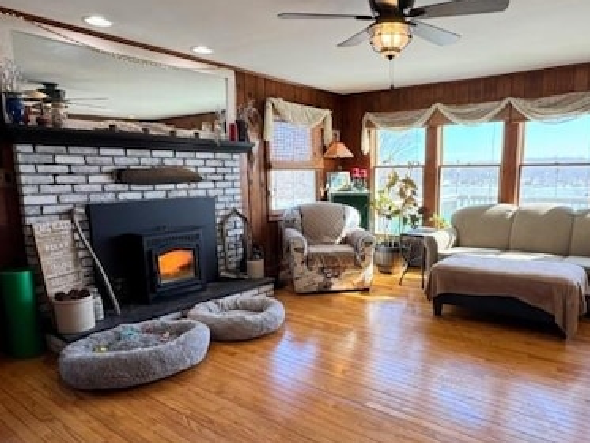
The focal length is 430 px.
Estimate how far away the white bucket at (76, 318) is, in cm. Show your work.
Opposite edges: (53, 315), (95, 315)
True span ≈ 30.4 cm
Span in pixels = 95 − 53 = 42 px
Distance from the camera = focal length × true span ÷ span in pixels = 430 × 30.4 ÷ 42 = 311.2 cm
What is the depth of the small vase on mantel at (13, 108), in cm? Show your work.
Opposite edges: (13, 91), (14, 124)
True span ≈ 23.0 cm
Span in pixels = √((14 − 13)² + (124 − 91)²) = 33 px
Distance from the camera = focal length × true span ÷ span in pixels = 430 × 23.0 ÷ 33 = 299.7 cm
